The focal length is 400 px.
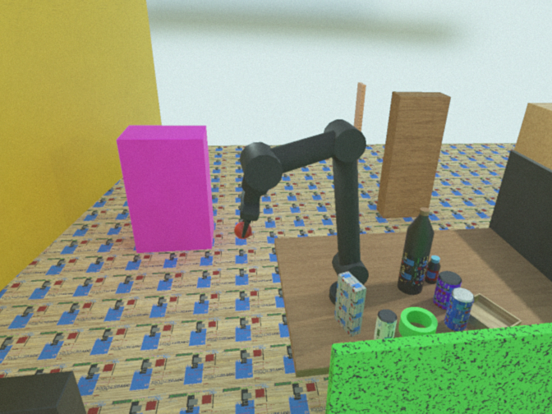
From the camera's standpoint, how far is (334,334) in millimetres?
1175

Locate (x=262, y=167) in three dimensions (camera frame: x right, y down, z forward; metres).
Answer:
(-0.031, -0.092, 0.927)

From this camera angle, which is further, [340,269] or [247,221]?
[340,269]

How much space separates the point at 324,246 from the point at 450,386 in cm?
103.4

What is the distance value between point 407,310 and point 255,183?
2.098ft

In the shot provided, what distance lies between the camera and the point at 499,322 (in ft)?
3.950

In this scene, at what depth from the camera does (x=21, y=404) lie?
1.466 metres

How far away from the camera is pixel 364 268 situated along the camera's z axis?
3.988 ft

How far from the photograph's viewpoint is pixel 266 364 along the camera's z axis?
218.8 cm

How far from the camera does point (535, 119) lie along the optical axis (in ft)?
7.892

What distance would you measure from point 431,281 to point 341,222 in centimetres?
48.4

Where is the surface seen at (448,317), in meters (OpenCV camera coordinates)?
(0.531, 0.342, 1.180)

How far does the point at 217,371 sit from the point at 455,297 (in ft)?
4.775

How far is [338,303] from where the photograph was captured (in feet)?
3.925

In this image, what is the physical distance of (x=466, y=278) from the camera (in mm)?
1411

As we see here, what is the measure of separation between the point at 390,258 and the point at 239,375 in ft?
3.662

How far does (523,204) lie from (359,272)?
83.2 cm

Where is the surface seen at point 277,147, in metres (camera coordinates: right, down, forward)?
(0.004, -0.146, 0.977)

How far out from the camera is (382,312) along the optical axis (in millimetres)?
1064
